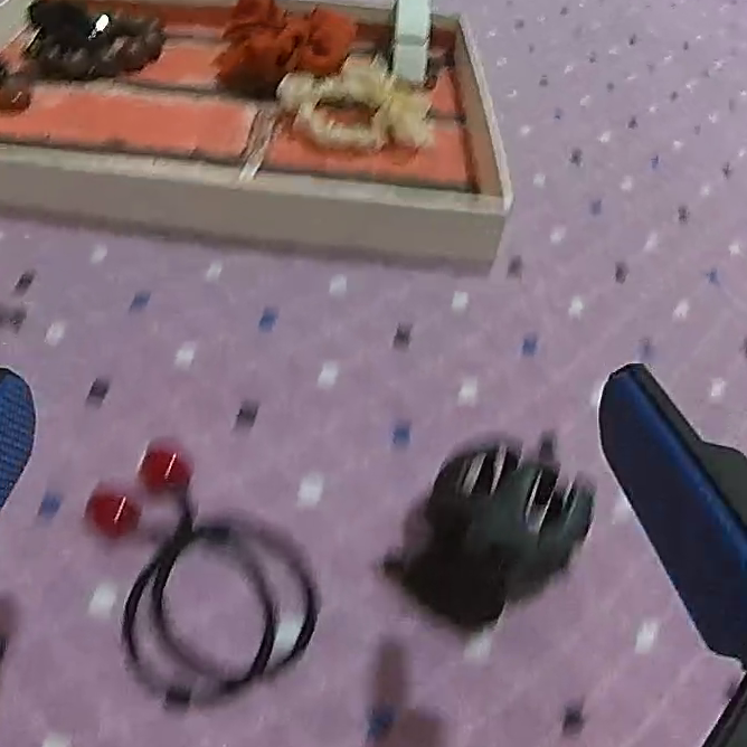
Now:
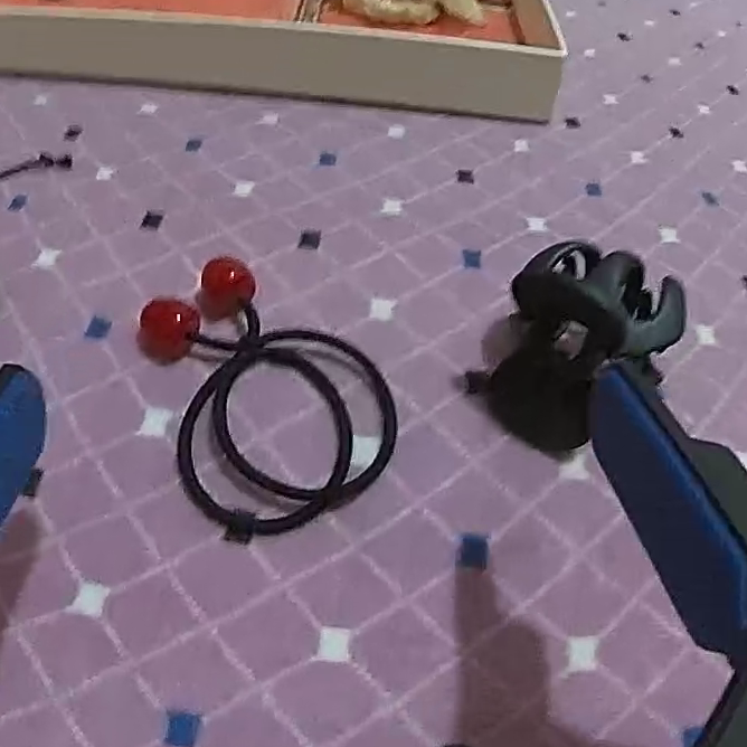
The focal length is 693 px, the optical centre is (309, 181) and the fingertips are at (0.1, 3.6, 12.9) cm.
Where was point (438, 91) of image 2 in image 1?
[382, 239]
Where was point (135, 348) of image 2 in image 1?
[83, 528]
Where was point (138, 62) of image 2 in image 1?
[89, 202]
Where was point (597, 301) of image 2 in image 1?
[504, 515]
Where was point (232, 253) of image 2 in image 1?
[172, 431]
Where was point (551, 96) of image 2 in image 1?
[495, 241]
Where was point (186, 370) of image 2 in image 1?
[129, 551]
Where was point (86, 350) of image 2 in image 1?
[40, 527]
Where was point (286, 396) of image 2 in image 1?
[218, 584]
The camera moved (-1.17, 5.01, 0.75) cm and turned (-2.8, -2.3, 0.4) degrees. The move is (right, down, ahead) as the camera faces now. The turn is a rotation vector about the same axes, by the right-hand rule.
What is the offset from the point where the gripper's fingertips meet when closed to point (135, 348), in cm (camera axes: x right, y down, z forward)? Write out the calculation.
Match in image 1: (83, 528)
Lens distortion: too large to triangulate
Depth ≈ 18.4 cm
Right of the camera ≈ -4.8 cm
Down from the camera ≈ 4.6 cm
Offset = (right, down, depth) - fingertips = (-4.8, 4.6, 18.4) - (0.1, 3.6, 12.9) = (-4.9, 1.0, 5.5) cm
If I closed now, would that point be between the fingertips? no
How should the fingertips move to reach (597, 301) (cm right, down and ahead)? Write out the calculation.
Match in image 1: (504, 515)
Lens distortion: too large to triangulate
Depth ≈ 14.6 cm
Right of the camera ≈ 6.5 cm
Down from the camera ≈ 2.7 cm
Offset = (right, down, depth) - fingertips = (6.5, 2.7, 14.6) - (0.1, 3.6, 12.9) = (6.4, -0.9, 1.7) cm
If I closed now, would that point be between the fingertips? no
